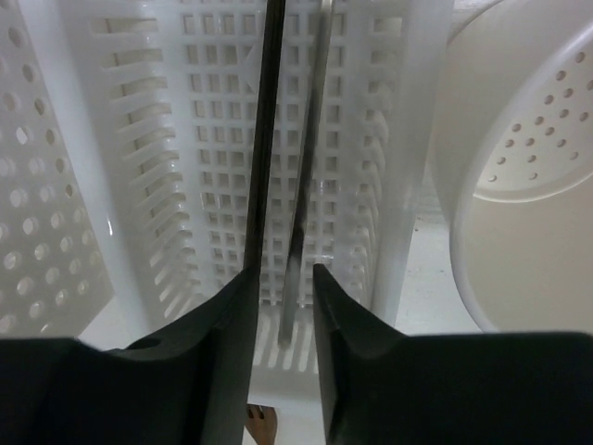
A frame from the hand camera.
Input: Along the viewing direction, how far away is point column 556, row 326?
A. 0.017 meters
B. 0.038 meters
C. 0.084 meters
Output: C
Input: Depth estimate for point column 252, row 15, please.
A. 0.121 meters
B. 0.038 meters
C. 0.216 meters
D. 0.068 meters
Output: A
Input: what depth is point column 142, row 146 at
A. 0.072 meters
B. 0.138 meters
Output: B
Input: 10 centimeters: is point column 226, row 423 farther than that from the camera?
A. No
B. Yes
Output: A
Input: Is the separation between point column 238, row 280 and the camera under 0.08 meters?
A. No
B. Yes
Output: A
